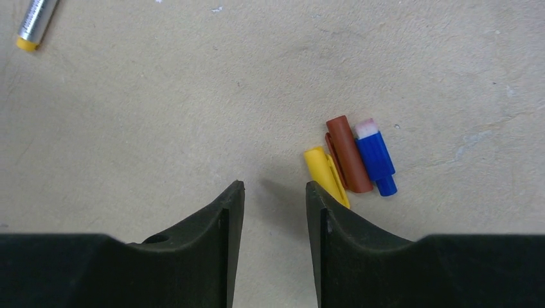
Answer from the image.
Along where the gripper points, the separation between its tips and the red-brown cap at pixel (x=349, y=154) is 1.1 cm.
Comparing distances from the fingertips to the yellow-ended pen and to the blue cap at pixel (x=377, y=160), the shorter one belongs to the blue cap.
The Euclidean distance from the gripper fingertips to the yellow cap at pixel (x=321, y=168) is 2.7 cm.
